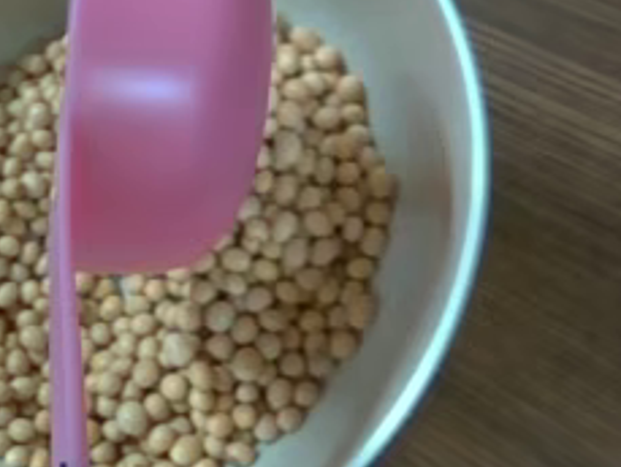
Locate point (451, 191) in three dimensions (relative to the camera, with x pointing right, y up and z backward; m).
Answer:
(0.025, 0.008, -0.179)

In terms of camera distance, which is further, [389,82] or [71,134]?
[389,82]

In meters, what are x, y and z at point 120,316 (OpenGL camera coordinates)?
(-0.048, -0.021, -0.221)

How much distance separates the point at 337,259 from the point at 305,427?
0.041 meters

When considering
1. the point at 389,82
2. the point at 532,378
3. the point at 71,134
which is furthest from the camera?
the point at 532,378

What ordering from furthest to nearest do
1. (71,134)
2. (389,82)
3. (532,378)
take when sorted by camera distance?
(532,378), (389,82), (71,134)

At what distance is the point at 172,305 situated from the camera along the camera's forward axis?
220 millimetres

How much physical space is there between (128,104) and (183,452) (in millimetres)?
108

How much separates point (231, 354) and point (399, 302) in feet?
0.135

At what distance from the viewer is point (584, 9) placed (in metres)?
0.273

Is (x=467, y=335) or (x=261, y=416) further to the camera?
(x=467, y=335)

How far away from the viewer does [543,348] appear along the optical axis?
0.838 feet

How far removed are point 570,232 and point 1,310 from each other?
6.12 inches

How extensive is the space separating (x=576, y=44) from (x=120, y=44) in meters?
0.179

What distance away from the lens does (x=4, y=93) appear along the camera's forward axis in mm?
237

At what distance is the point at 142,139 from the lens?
0.129 metres

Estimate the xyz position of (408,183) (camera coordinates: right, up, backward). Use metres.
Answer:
(0.021, 0.012, -0.215)

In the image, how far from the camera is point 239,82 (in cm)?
13.5

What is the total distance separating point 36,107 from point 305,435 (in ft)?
0.358

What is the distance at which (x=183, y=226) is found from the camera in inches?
5.58

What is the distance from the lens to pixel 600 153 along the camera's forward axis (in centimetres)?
26.4

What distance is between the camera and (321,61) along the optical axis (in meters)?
0.225
